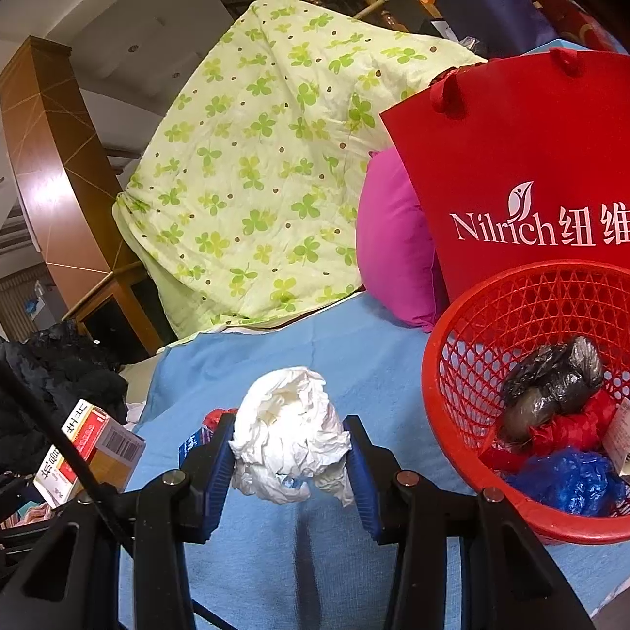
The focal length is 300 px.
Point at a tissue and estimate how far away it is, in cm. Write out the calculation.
Position in the image: (290, 440)
Opposite edges: (230, 441), (349, 435)
Apparent span = √((349 - 230)² + (441 - 435)²) = 119 px
Physical span ≈ 4.4 cm
Depth = focal length × physical span / apparent span = 300 × 4.4 / 119 = 11.1 cm
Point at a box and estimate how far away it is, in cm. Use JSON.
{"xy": [112, 449], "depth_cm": 17.0}
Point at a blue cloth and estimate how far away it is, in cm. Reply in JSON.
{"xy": [300, 565], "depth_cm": 21.6}
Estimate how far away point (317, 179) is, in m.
0.954
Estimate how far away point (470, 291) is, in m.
0.215
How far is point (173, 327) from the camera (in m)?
1.303
